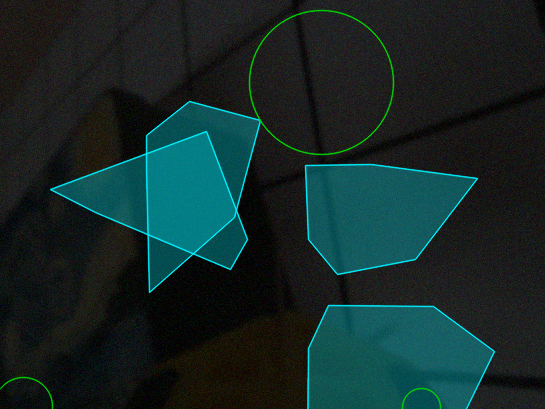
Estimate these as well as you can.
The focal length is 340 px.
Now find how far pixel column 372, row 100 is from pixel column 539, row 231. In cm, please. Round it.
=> approximately 9 centimetres
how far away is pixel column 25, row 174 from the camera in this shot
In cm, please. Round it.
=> approximately 50 centimetres
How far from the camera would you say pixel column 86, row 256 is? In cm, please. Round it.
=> approximately 15 centimetres
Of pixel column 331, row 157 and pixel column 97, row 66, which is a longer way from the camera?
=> pixel column 97, row 66
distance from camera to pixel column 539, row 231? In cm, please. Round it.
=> approximately 12 centimetres
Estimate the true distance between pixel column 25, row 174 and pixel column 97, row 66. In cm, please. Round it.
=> approximately 25 centimetres
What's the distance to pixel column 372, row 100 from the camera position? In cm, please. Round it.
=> approximately 16 centimetres
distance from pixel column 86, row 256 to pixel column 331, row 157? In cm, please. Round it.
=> approximately 13 centimetres
